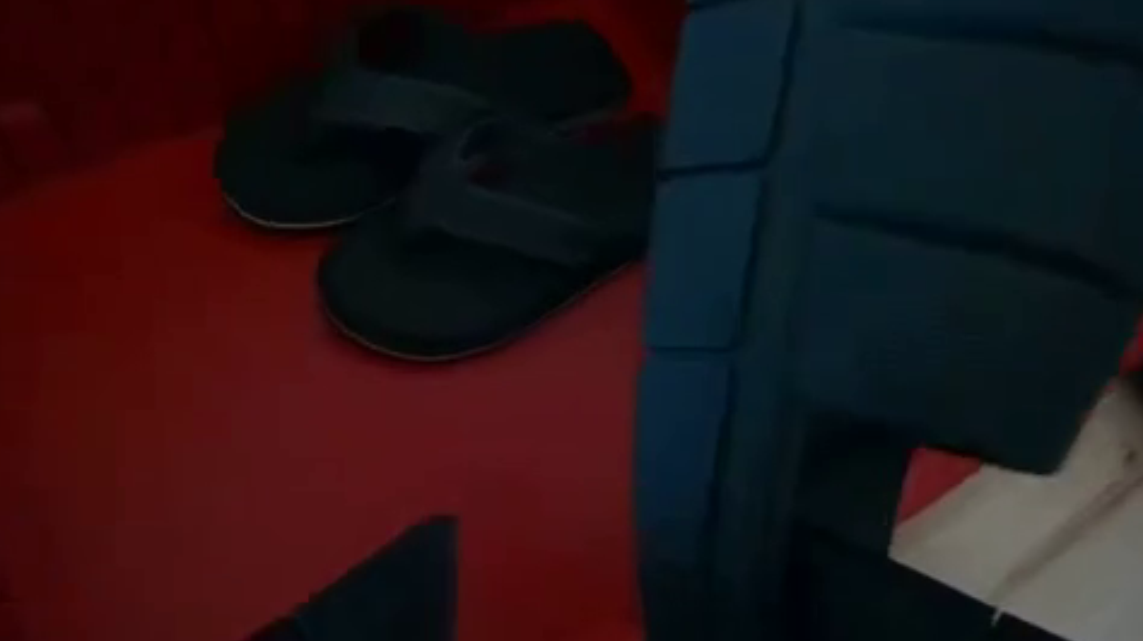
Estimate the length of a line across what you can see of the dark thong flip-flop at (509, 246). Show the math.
Physical size ≈ 12.0 cm
Edges: (441, 144), (554, 313)
Size in the image = √((554 - 441)² + (313 - 144)²) = 203 px
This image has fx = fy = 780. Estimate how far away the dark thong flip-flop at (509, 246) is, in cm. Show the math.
Distance = focal length · physical size / size in the image = 780 · 12.0 / 203 = 46.1 cm
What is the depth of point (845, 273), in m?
0.093
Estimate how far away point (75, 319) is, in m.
0.456
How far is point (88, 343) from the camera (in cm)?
45.2
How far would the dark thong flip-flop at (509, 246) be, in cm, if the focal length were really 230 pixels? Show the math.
Distance = focal length · physical size / size in the image = 230 · 12.0 / 203 = 13.6 cm
